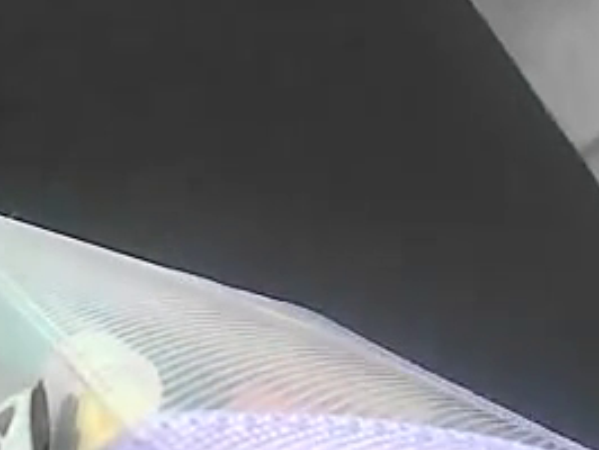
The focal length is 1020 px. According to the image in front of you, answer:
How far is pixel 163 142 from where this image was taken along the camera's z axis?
0.342 metres

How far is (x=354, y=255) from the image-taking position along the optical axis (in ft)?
1.237

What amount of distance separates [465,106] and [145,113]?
0.486ft

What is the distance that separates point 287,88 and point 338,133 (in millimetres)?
26

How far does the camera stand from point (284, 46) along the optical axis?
15.10 inches

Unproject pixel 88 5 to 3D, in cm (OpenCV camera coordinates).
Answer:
(-7.0, -7.4, 33.9)

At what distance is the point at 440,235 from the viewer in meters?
0.403

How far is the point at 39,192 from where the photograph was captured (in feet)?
1.024

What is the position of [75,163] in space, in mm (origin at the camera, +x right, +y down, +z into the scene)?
(-71, -20, 322)

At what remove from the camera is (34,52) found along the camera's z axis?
0.323 m

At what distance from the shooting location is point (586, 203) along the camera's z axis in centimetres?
45.7

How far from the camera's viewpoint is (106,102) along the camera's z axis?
1.096 ft

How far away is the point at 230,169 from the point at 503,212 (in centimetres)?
12.8

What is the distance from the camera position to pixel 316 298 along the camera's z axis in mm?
363

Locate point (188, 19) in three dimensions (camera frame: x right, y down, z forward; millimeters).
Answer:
(-39, -73, 361)
